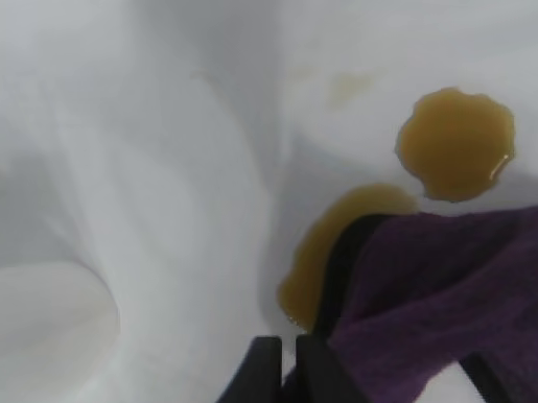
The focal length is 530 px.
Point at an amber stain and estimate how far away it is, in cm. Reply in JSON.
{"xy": [455, 145], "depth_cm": 15.5}
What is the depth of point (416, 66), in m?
0.157
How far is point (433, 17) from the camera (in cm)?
15.4
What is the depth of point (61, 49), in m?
0.198
